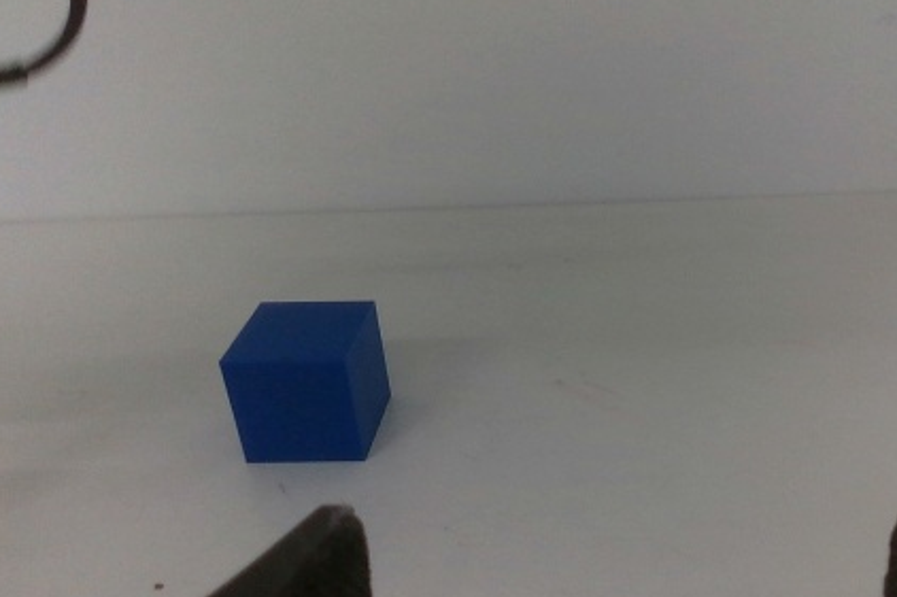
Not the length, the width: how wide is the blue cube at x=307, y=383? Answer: 7.0cm
